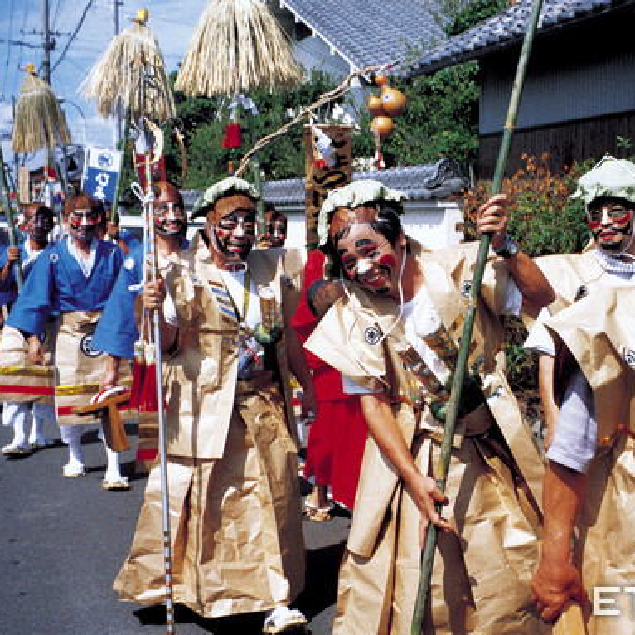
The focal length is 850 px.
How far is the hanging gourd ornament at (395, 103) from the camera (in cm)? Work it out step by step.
Opposite edges: (392, 87), (392, 117)
Actual span ≈ 24.4 cm
Span in the image = 117 - 87 = 30 px
Depth = focal length · actual span / span in the image = 850 · 24.4 / 30 = 691.3 cm
